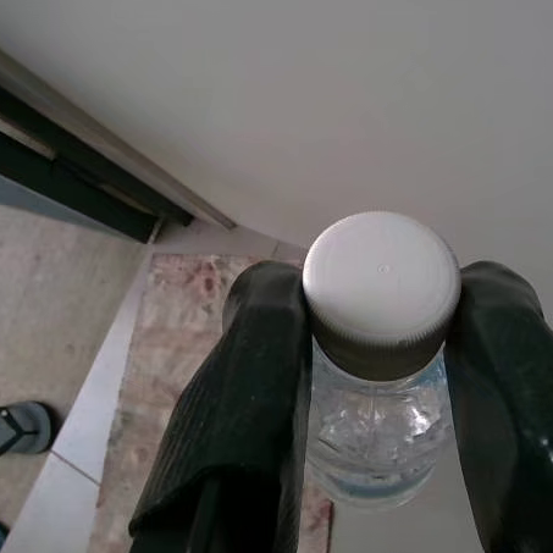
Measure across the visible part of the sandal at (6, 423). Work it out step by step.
True span ≈ 8.9 cm
Endpoints: (5, 405), (8, 453)
Span in pixels = √((8 - 5)² + (453 - 405)²) = 48 px
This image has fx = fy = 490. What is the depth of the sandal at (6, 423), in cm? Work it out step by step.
Depth = focal length · true span / span in pixels = 490 · 8.9 / 48 = 90.9 cm
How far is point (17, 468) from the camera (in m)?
0.927
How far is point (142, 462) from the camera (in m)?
0.840
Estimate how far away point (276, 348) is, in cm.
6.6
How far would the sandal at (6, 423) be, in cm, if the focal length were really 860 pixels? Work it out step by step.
Depth = focal length · true span / span in pixels = 860 · 8.9 / 48 = 159.5 cm
